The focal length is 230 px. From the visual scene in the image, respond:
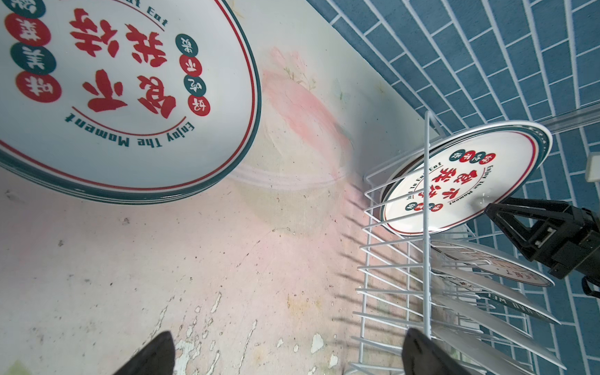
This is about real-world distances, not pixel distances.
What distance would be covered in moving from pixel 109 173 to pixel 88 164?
12mm

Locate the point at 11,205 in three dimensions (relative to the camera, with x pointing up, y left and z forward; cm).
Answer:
(-1.0, 17.6, 13.1)

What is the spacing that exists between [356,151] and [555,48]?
451 mm

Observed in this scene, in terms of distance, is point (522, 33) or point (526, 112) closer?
point (522, 33)

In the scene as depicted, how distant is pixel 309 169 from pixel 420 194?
159 mm

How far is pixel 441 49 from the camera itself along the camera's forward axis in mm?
498

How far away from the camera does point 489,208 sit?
339 millimetres

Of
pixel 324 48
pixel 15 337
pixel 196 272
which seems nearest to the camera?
pixel 15 337

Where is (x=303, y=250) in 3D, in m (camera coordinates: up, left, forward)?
(-0.073, -0.003, 0.276)

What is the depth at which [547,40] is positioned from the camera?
0.482 m

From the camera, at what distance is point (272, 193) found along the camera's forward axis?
0.864ft

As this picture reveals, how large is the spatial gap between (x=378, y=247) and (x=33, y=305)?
389 mm

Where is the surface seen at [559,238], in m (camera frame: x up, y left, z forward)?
(-0.056, -0.303, 0.287)

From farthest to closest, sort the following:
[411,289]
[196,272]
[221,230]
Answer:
1. [411,289]
2. [221,230]
3. [196,272]

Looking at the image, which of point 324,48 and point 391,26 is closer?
point 324,48

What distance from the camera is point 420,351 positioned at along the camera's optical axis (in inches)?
3.10

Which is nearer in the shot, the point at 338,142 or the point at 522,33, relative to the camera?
the point at 338,142

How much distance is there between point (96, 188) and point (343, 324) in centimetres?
29.4

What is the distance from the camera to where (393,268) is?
401mm

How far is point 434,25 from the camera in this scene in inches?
17.93

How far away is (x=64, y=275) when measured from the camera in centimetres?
13.9

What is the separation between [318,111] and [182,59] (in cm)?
19.5

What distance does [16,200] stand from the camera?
0.133 meters
